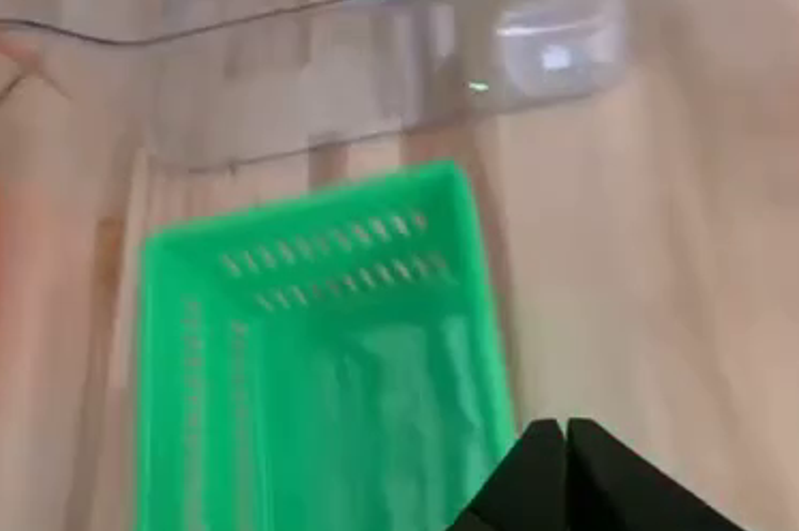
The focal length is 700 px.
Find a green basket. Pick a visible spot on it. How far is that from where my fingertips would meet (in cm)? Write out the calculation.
Where the fingertips would meet: at (565, 448), depth ≈ 10.9 cm
Green basket: at (324, 444), depth ≈ 25.7 cm
Ahead = object depth − fingertip depth = 25.7 − 10.9 = 14.8 cm
Right of the fingertips ≈ -7.5 cm
Down from the fingertips ≈ 2.4 cm
Total distance = √(ahead² + right² + down²) = √(14.8² + (-7.5)² + 2.4²) = 16.8 cm
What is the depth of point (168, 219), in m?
0.31
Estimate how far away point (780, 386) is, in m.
0.25
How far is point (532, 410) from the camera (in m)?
0.26
